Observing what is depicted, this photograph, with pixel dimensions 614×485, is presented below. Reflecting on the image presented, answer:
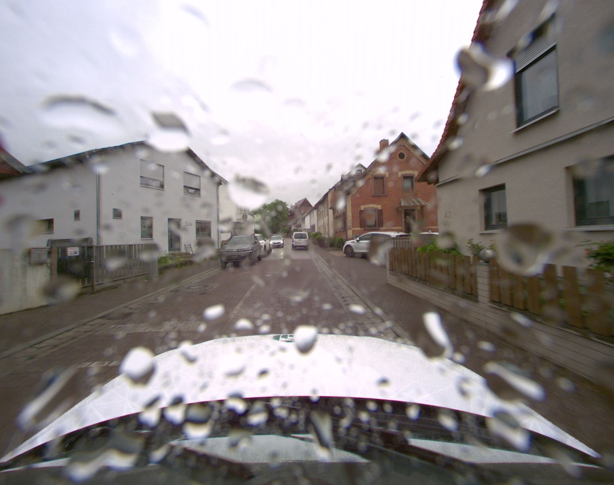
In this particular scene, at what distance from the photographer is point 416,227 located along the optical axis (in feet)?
79.9

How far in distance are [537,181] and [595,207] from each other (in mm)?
840

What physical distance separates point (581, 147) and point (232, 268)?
41.1ft

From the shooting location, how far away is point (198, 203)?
1817cm

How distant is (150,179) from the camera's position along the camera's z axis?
14.8 meters

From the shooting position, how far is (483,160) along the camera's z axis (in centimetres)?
642

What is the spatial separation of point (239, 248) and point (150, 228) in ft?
18.7

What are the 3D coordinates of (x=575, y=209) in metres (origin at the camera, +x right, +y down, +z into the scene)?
(4.23, -0.53, 4.56)

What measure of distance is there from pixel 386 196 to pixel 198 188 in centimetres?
1567

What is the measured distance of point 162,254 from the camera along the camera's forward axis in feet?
49.6

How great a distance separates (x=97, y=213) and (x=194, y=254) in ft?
21.2

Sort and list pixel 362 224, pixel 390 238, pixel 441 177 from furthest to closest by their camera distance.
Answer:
pixel 362 224 → pixel 390 238 → pixel 441 177

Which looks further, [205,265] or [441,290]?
[205,265]

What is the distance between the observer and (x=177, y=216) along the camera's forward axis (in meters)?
16.4

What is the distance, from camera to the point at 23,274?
5.46 m

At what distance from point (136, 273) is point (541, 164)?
11.5 meters

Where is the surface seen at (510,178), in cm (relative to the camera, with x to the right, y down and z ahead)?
(403, -128, 564)

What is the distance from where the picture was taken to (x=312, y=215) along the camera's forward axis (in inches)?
2543

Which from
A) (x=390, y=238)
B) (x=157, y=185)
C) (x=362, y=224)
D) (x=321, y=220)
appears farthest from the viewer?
(x=321, y=220)

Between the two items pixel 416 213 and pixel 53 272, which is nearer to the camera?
pixel 53 272

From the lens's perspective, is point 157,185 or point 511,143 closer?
point 511,143

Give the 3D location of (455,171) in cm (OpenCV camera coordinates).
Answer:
(396, -190, 751)

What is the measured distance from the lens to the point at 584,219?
4431 millimetres
